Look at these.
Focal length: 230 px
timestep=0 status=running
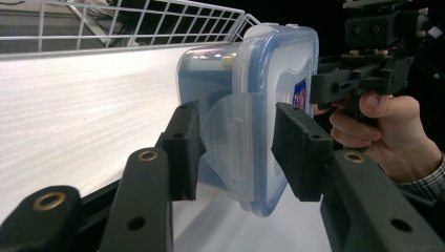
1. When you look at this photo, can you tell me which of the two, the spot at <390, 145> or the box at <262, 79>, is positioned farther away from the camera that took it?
The spot at <390, 145>
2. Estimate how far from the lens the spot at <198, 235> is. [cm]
31.7 cm
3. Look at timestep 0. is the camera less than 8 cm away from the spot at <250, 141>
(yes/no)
No
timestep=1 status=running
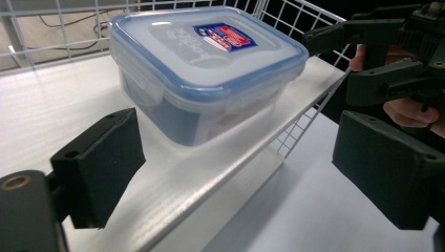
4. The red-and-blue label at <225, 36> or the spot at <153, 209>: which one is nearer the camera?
The spot at <153, 209>
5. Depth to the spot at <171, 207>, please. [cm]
11.8 cm
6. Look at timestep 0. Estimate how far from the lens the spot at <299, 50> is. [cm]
16.6 cm
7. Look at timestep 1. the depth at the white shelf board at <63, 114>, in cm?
14.9 cm
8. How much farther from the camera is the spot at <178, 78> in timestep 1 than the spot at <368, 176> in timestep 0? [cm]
5.4 cm
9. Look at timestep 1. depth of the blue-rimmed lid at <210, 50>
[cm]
14.5 cm
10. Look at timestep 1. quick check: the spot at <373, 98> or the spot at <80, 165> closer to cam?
The spot at <80, 165>
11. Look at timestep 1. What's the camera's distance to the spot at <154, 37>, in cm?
14.2 cm
